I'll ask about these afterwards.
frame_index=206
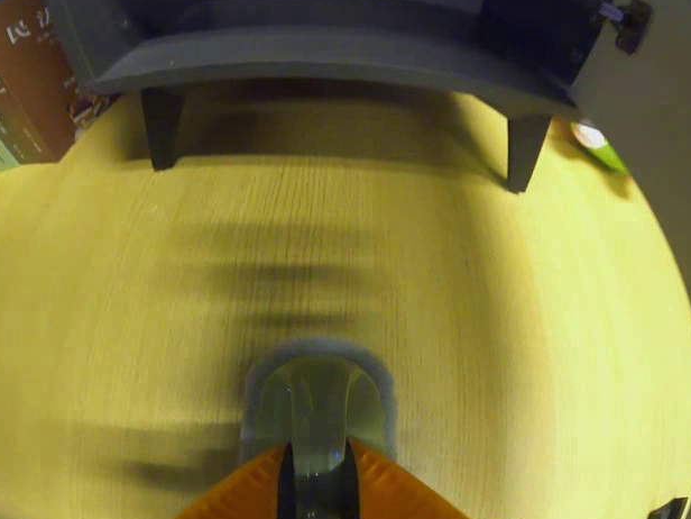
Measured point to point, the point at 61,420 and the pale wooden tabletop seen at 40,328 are 72 millimeters apart.
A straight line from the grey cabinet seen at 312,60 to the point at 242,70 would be 36 millimeters long.
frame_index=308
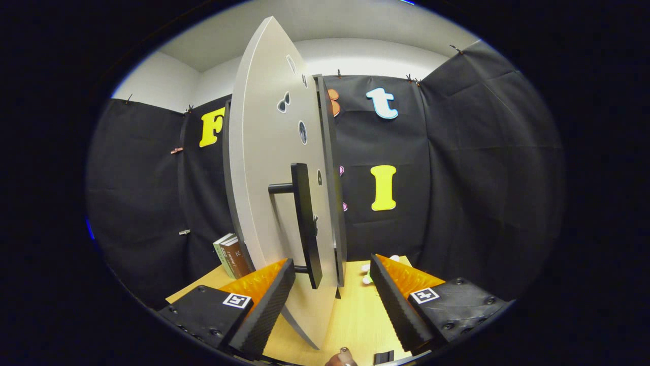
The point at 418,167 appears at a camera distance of 799 millimeters.
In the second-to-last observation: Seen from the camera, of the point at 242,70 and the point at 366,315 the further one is the point at 366,315.
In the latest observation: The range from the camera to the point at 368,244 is 870 millimeters.
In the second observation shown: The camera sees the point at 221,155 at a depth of 838 millimeters.
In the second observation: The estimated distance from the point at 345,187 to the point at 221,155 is 767 millimeters.
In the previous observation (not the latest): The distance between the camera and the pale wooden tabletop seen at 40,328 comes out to 176 millimeters.
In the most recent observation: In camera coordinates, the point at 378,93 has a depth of 774 millimeters.
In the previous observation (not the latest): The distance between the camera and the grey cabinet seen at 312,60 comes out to 166 millimeters.
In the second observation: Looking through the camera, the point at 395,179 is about 821 millimeters away.
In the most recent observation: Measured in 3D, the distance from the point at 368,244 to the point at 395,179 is 434 millimeters.
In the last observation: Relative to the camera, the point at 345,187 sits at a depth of 849 millimeters.
